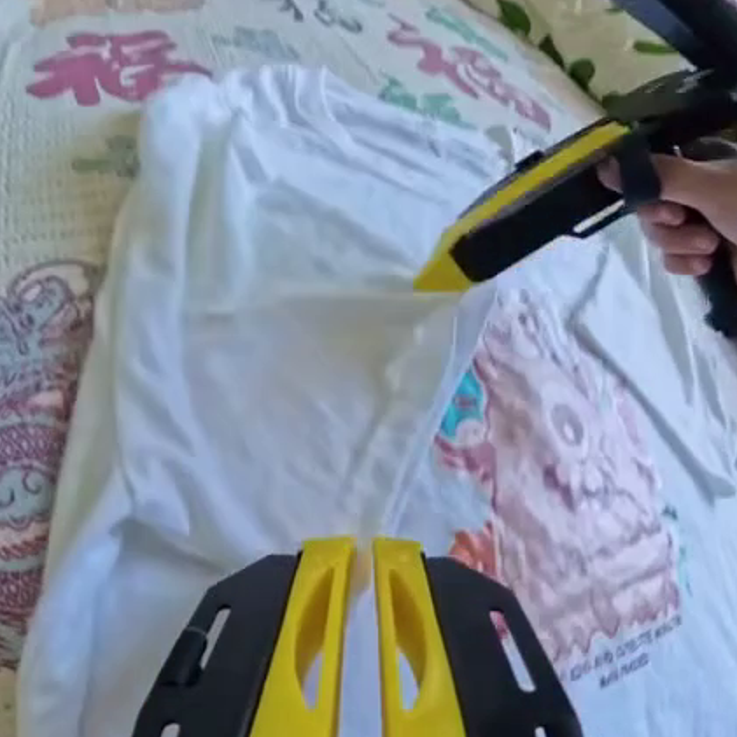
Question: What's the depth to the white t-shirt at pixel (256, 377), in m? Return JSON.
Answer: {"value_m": 0.199}

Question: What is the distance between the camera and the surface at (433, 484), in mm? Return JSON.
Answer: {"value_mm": 203}

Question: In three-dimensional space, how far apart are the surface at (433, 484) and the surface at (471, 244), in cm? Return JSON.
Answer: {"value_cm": 10.5}

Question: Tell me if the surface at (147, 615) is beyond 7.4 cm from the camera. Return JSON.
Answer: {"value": true}

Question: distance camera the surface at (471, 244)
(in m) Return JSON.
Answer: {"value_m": 0.213}

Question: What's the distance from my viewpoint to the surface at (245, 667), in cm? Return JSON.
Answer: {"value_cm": 7.2}

